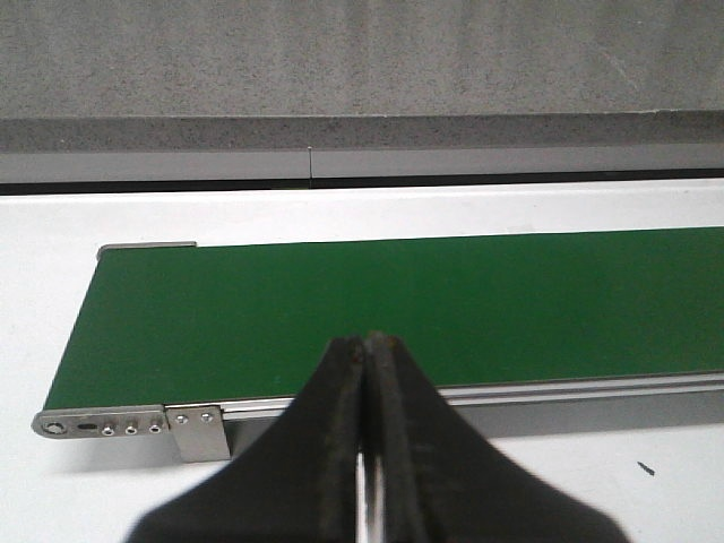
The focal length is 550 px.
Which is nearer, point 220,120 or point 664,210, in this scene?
point 220,120

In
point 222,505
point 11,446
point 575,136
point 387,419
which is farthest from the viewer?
point 575,136

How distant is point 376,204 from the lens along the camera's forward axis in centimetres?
62.4

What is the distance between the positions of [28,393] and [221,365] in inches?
6.88

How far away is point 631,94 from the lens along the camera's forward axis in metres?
0.624

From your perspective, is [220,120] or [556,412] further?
[220,120]

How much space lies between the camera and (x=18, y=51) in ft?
2.132

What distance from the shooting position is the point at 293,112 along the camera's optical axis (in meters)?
0.574

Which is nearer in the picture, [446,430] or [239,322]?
[446,430]

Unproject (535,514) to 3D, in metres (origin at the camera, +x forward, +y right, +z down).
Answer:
(0.061, 0.019, 0.029)

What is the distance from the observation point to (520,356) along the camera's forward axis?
0.390m

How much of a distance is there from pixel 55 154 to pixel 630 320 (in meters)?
0.571

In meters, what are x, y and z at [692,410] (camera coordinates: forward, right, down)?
(0.443, 0.261, 0.129)

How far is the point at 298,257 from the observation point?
459 millimetres

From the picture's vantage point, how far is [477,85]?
0.631 meters

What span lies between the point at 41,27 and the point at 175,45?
0.181 metres

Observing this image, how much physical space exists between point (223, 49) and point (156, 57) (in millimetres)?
78

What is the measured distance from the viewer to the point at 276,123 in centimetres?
57.4

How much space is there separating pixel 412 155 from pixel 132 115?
0.295 m

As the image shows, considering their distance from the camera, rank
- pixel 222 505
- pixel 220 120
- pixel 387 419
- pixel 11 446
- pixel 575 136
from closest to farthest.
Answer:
pixel 222 505
pixel 387 419
pixel 11 446
pixel 220 120
pixel 575 136

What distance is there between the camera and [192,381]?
368 millimetres

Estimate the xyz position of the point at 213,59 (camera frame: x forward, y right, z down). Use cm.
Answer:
(65.5, -17.6, -22.0)

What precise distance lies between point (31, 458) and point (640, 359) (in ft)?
1.424
